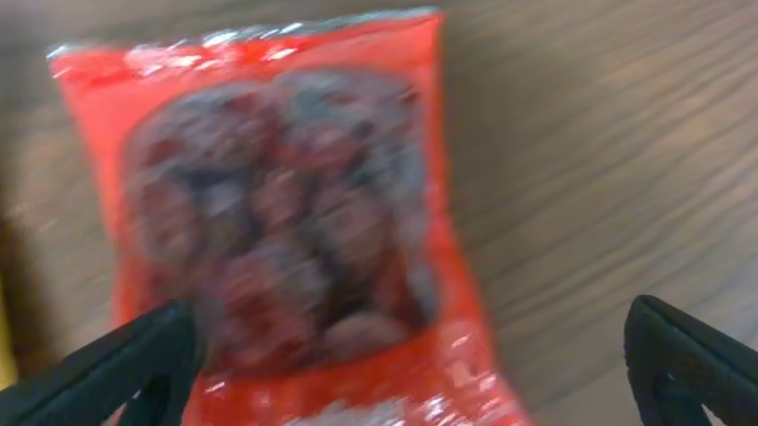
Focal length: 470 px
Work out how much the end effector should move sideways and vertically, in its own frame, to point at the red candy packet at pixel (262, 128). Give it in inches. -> left 1.5 and up 1.1
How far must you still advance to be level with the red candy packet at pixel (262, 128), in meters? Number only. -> 0.047
